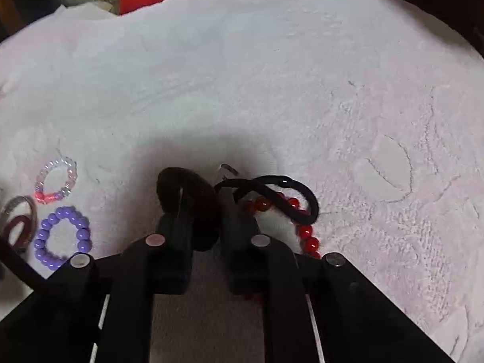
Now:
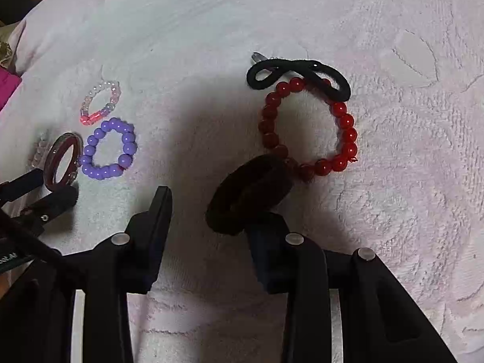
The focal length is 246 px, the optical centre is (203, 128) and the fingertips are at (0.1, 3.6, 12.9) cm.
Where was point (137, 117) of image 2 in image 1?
[92, 211]
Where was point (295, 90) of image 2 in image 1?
[261, 209]
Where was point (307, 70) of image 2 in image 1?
[275, 189]
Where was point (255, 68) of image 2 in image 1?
[221, 185]
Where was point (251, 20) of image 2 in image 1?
[223, 118]
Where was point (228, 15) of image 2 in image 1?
[199, 107]
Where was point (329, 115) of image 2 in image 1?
[294, 236]
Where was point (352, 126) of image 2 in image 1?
[316, 250]
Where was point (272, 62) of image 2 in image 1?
[239, 180]
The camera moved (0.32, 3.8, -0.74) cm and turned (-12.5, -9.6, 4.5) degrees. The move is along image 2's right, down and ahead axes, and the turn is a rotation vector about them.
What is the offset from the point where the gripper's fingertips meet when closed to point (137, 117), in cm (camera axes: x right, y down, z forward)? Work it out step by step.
In image 1: (92, 211)
Lens distortion: too large to triangulate
Depth ≈ 19.0 cm
Right of the camera = (x - centre x) * depth / focal length = (137 - 203) * 19.0 / 246 = -5.1 cm
Down from the camera = (y - centre y) * depth / focal length = (117 - 128) * 19.0 / 246 = -0.8 cm
From the fingertips = (right, down, depth) - fingertips = (-5.1, -0.8, 19.0) - (0.1, 3.6, 12.9) = (-5.2, -4.4, 6.1) cm
Is that point where the fingertips would close? no
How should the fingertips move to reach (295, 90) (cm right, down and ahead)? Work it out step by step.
In image 1: (261, 209)
Lens distortion: too large to triangulate
Depth ≈ 14.4 cm
Right of the camera ≈ 5.7 cm
Down from the camera ≈ -2.4 cm
From the fingertips = (right, down, depth) - fingertips = (5.7, -2.4, 14.4) - (0.1, 3.6, 12.9) = (5.6, -6.0, 1.5) cm
Is that point where the fingertips would close? no
